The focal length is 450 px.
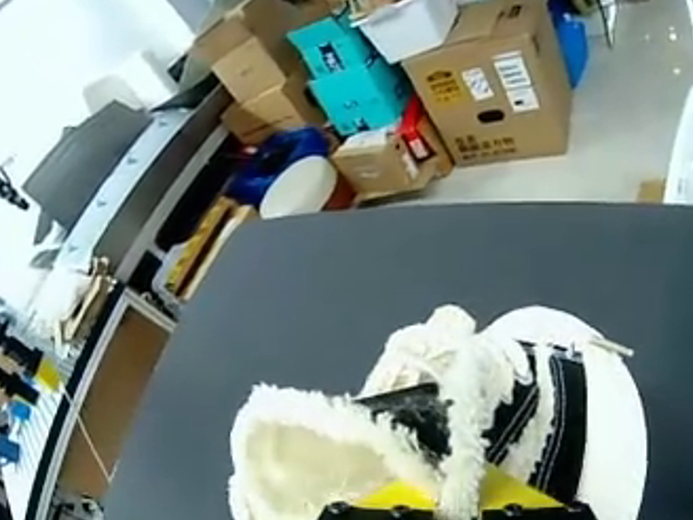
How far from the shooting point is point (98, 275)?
4.527 ft

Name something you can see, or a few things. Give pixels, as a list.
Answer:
- shoe (525, 406)

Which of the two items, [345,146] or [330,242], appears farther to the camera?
[345,146]

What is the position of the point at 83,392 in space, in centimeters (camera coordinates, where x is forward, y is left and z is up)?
(121.3, 87.7, -39.1)

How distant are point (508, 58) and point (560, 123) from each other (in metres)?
0.365

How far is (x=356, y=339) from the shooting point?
552mm

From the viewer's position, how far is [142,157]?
2557 millimetres

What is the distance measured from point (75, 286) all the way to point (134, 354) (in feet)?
1.091

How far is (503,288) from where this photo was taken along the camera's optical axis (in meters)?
0.472

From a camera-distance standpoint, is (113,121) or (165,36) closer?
(113,121)

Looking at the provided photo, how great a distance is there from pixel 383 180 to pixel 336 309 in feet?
4.268

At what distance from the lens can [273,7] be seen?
6.152 feet

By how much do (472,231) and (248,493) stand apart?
0.484 meters

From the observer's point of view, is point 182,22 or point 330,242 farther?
point 182,22

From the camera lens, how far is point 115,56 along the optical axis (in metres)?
2.822

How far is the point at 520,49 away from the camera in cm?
129.7

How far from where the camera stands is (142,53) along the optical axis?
2.676 metres

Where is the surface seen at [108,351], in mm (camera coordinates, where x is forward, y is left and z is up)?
(1327, 820, -283)
